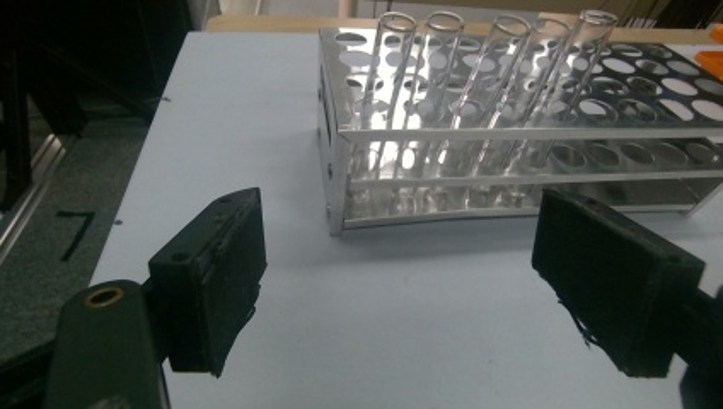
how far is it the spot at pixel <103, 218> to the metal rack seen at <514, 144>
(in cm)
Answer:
116 cm
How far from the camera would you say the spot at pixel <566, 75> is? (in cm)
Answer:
21 cm
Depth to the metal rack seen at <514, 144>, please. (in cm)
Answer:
18 cm
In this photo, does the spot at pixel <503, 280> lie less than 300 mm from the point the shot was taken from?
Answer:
yes
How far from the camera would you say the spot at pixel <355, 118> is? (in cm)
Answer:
16 cm
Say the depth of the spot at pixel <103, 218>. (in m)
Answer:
1.03 m
